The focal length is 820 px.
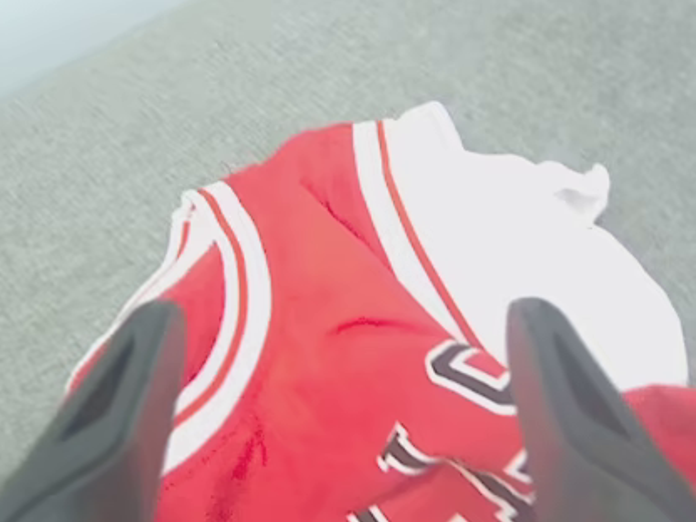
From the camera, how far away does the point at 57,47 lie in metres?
0.622

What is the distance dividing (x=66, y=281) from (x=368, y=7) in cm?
20.9

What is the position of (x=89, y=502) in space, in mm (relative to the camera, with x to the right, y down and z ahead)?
(-25, 24, 80)

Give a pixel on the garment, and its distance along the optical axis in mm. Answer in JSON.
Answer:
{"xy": [380, 479], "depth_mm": 233}

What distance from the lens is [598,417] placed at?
0.083m

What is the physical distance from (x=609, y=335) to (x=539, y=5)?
208 mm

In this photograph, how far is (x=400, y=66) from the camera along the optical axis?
0.387m

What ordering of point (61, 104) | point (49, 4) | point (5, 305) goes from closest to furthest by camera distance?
point (5, 305)
point (61, 104)
point (49, 4)

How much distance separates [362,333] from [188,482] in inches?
2.81

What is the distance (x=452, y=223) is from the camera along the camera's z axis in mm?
298

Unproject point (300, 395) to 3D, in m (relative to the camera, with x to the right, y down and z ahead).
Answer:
(-0.015, 0.044, 0.267)

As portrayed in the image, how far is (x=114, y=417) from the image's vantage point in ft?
0.290

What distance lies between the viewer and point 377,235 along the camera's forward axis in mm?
296

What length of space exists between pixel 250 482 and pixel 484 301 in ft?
0.319

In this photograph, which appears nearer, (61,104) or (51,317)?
(51,317)

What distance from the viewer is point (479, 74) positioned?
37.4 centimetres

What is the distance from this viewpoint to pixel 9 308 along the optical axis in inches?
12.92

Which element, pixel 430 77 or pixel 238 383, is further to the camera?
pixel 430 77
